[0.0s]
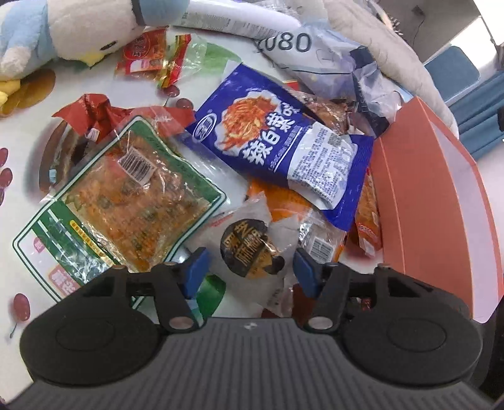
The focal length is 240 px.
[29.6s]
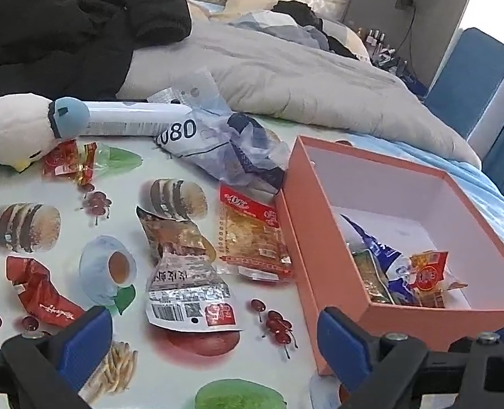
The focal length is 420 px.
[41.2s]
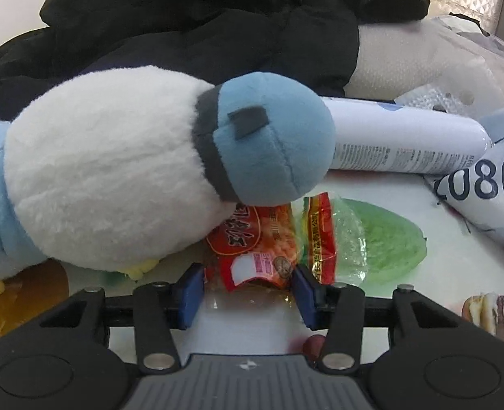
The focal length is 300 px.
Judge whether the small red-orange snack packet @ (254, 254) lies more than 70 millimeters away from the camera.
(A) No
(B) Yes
(B) Yes
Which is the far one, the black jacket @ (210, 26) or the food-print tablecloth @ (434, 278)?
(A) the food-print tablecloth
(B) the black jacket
(B) the black jacket
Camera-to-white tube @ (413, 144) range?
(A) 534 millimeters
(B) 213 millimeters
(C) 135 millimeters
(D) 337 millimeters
(B) 213 millimeters
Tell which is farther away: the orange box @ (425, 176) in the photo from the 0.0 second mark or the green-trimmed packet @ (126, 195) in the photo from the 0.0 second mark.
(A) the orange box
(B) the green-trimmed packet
(A) the orange box
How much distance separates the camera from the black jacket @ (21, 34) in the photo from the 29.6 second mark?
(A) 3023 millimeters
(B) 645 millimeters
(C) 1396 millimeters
(B) 645 millimeters
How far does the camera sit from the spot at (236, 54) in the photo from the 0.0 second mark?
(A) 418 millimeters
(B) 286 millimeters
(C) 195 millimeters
(B) 286 millimeters
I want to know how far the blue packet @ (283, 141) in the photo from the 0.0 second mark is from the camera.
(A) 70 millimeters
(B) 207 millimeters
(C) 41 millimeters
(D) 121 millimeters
(B) 207 millimeters
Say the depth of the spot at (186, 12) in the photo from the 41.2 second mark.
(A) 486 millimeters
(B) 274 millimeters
(B) 274 millimeters
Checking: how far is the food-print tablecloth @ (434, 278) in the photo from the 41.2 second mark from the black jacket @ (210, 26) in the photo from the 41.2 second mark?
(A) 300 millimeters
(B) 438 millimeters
(A) 300 millimeters
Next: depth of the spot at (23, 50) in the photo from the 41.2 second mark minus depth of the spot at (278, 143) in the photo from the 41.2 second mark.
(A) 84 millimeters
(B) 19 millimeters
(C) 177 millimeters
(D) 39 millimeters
(C) 177 millimeters
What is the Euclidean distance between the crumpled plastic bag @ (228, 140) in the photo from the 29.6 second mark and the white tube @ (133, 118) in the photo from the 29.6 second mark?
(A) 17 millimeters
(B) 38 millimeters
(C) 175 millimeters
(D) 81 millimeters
(C) 175 millimeters
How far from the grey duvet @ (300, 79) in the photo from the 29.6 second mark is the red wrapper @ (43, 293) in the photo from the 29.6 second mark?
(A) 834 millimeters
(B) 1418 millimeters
(A) 834 millimeters
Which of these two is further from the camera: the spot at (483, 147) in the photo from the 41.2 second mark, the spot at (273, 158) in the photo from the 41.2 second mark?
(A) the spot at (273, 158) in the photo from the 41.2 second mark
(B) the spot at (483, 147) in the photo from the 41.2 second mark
(B) the spot at (483, 147) in the photo from the 41.2 second mark
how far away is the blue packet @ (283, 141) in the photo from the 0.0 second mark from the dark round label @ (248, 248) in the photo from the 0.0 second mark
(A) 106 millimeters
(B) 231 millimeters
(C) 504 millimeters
(A) 106 millimeters
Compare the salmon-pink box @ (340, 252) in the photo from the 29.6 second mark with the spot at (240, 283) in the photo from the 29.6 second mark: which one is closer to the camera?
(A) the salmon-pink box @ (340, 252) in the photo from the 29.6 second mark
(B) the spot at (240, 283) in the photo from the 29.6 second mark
(A) the salmon-pink box @ (340, 252) in the photo from the 29.6 second mark
